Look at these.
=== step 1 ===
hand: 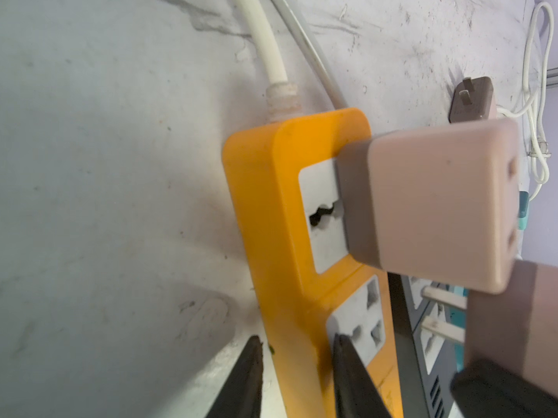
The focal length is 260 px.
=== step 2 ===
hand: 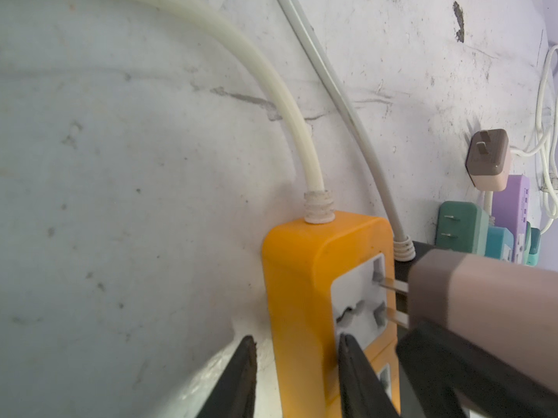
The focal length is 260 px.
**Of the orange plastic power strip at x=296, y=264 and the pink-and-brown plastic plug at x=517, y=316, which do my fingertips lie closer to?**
orange plastic power strip

